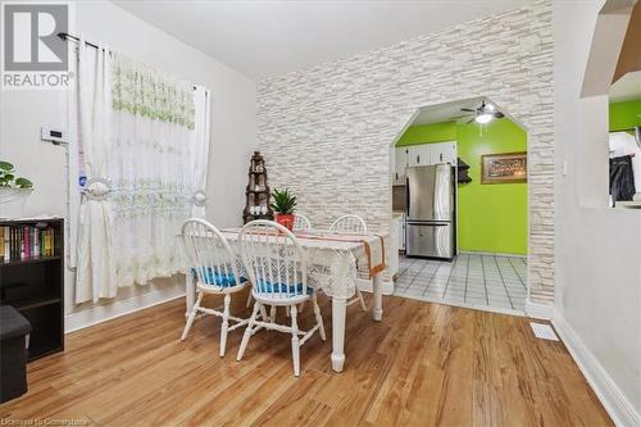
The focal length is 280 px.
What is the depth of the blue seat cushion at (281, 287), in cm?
180.2
